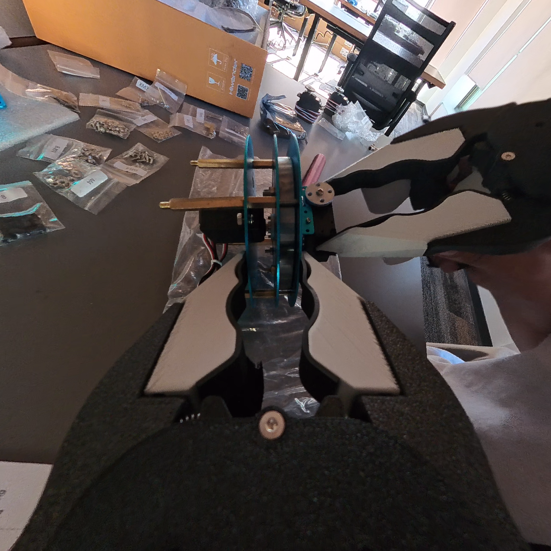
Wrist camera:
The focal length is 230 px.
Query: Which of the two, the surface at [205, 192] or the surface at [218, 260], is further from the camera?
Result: The surface at [205, 192]
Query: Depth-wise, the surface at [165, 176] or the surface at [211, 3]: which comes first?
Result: The surface at [165, 176]
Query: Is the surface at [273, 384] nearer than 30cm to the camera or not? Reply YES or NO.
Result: YES
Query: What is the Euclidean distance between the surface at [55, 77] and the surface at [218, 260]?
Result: 31.3cm
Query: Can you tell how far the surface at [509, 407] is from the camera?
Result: 18.5cm
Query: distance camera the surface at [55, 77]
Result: 27.1cm
